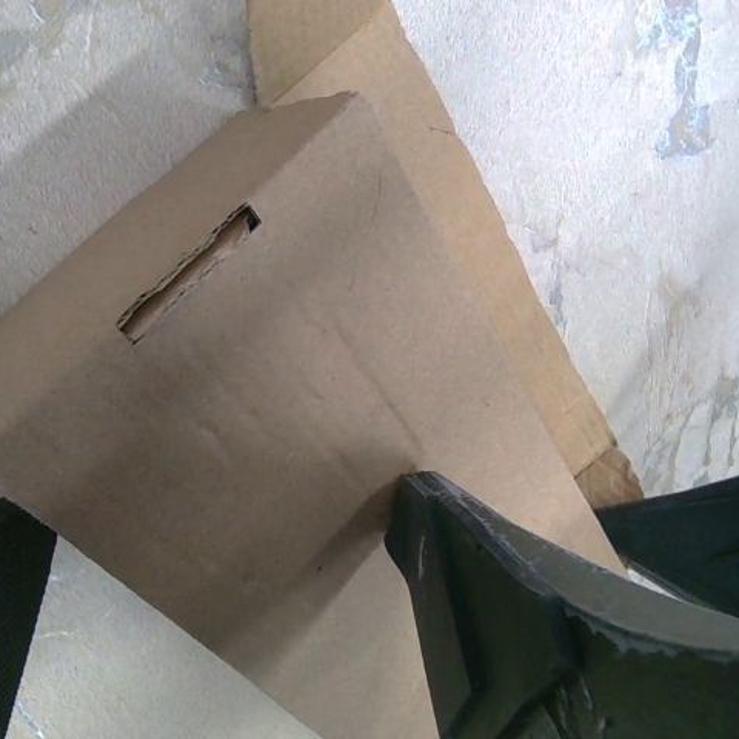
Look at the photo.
Distance from the fingertips to the box at (245, 362): 1.7 inches.
